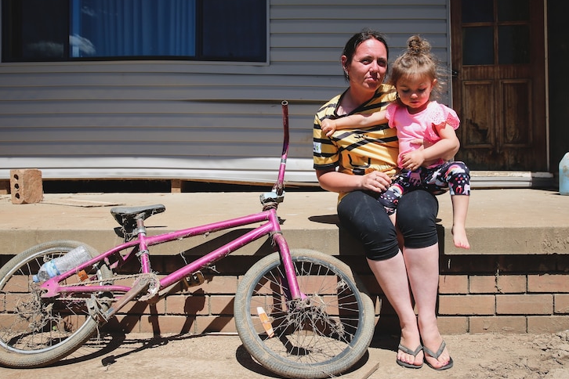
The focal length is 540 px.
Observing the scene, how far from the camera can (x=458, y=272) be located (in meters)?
2.93

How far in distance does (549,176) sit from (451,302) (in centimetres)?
282

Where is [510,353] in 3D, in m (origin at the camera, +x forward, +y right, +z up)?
(2.70, 1.14, -0.83)

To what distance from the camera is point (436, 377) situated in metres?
2.45

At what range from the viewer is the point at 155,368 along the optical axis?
262 cm

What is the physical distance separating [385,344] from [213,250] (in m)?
1.05

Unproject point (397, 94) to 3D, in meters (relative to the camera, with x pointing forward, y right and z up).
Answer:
(2.75, 0.59, 0.49)

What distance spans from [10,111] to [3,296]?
336 cm

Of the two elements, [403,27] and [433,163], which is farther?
[403,27]

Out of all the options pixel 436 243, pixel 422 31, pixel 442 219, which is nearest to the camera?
pixel 436 243

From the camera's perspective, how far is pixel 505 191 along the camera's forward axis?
16.0 ft

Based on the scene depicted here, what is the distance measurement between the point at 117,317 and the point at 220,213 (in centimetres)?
97

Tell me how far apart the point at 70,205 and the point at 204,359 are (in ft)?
7.02

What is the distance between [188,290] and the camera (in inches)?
117

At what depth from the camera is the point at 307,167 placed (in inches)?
213

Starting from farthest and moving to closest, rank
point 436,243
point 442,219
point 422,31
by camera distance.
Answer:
1. point 422,31
2. point 442,219
3. point 436,243

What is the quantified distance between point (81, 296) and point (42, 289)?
18 cm

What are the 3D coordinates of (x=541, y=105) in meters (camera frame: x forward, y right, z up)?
(5.44, 2.65, 0.87)

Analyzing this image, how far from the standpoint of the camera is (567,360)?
2.56 m

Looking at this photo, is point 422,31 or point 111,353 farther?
point 422,31

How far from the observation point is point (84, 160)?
5598 mm

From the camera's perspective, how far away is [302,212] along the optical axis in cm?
358
